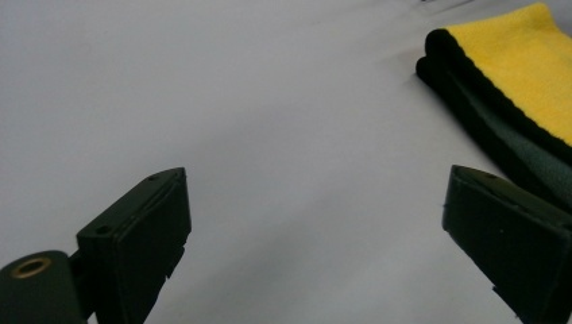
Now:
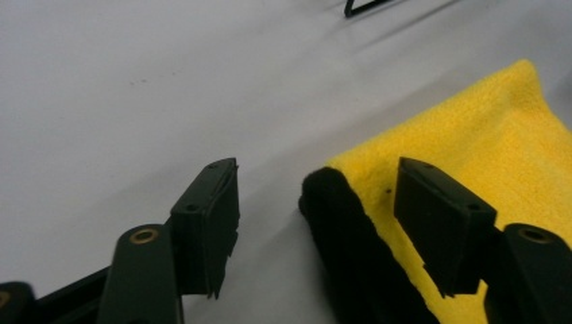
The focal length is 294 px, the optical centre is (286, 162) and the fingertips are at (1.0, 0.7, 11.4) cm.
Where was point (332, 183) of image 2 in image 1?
[447, 37]
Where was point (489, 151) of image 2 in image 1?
[523, 45]
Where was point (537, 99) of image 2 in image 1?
[551, 24]
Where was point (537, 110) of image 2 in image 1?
[552, 30]
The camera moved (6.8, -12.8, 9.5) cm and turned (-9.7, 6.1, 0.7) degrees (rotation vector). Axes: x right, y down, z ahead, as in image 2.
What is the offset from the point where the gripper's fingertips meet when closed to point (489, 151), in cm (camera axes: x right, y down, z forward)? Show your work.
In image 1: (523, 45)
Lens distortion: small
With the camera's turn undone = (523, 45) rotated by (9.7, -6.1, -0.7) degrees = (490, -8)
Shift in y = -8 - 151 = -159 px
Pixels from centre = -8 - 162 = -170 px
Depth = (focal length · move down - pixels from centre · move ahead) / shift = (294 · (-12.8) - (-170) · 9.5) / (-159) = (-3763.2 - (-1615)) / (-159) = -2148.2 / (-159) = 13.5 cm
Right of the camera = (x - centre x) · depth / focal length = (489 - 286) · 13.5 / 294 = 9.3 cm
Down from the camera = (y - centre y) · depth / focal length = (151 - 162) · 13.5 / 294 = -0.5 cm
From the fingertips = (right, down, depth) - fingertips = (9.3, -0.5, 13.5) - (1.0, 0.7, 11.4) = (8.3, -1.2, 2.1) cm
Is that point where the fingertips would close? no
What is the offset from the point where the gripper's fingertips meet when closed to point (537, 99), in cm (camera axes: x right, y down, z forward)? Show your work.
In image 1: (551, 24)
Lens distortion: small
With the camera's turn undone = (551, 24) rotated by (9.7, -6.1, -0.7) degrees = (519, -30)
Shift in y = -30 - 99 = -129 px
Pixels from centre = -30 - 162 = -192 px
Depth = (focal length · move down - pixels from centre · move ahead) / shift = (294 · (-12.8) - (-192) · 9.5) / (-129) = (-3763.2 - (-1824)) / (-129) = -1939.2 / (-129) = 15.0 cm
Right of the camera ≈ 13.0 cm
Down from the camera ≈ -3.3 cm
From the fingertips = (right, down, depth) - fingertips = (13.0, -3.3, 15.0) - (1.0, 0.7, 11.4) = (12.0, -4.0, 3.6) cm
Is that point where the fingertips would close? no
